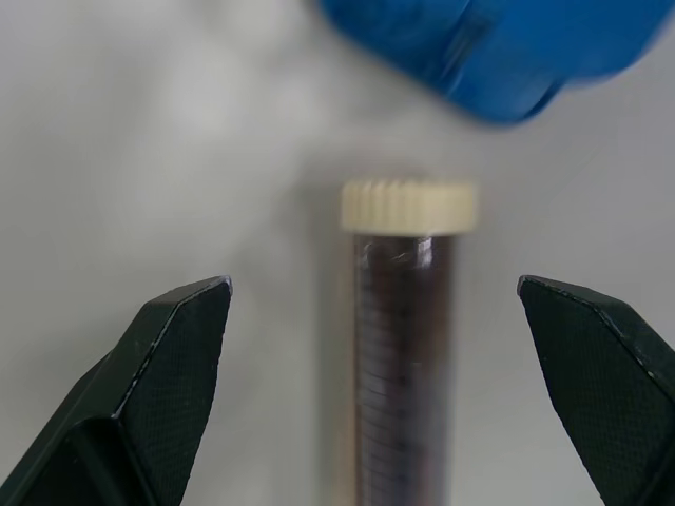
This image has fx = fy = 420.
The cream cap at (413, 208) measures fifteen millimetres across.
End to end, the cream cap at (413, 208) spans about thirty-nine millimetres.
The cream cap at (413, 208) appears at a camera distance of one hundred nine millimetres.
